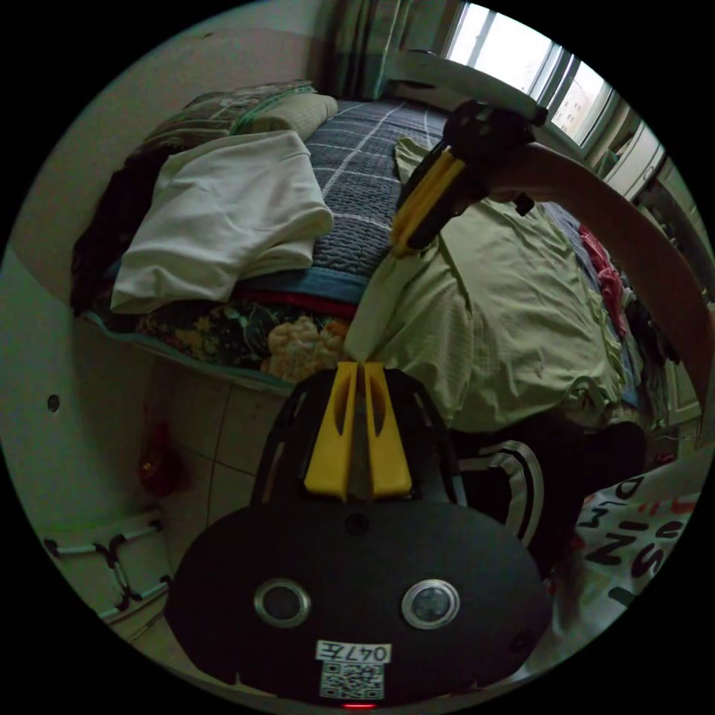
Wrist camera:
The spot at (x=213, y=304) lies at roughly 0.235 m from the camera.
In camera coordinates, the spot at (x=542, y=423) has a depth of 0.266 m.
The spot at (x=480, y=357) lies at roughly 0.254 m from the camera.
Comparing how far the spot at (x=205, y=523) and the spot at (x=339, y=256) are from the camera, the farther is the spot at (x=205, y=523).
